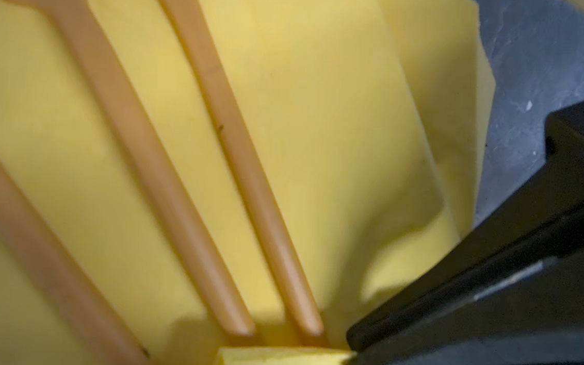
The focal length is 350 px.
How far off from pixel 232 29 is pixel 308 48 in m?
0.022

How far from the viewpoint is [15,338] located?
0.226ft

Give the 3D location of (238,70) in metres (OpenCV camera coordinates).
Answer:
(-0.014, -0.026, 0.092)

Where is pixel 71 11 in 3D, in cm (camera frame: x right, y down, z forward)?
(-4.6, -3.3, 7.4)

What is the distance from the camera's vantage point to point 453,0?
131 millimetres

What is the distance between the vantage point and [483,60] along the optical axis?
0.143 m

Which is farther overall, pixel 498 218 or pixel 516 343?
pixel 498 218

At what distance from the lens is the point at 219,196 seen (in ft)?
0.295

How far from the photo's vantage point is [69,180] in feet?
0.243

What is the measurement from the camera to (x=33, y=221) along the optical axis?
0.231ft

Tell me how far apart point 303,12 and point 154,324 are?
3.40 inches

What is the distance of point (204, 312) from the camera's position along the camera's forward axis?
0.088m

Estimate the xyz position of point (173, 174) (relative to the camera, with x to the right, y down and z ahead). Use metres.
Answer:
(-0.029, -0.002, 0.083)

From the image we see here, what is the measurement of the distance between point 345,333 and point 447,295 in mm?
32

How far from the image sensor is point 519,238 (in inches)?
3.41

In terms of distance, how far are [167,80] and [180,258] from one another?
0.040 m

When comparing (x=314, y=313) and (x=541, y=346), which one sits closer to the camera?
(x=541, y=346)

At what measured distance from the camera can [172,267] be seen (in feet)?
0.277

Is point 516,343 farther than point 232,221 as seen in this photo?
No

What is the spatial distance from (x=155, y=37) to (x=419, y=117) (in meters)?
0.088

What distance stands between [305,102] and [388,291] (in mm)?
66
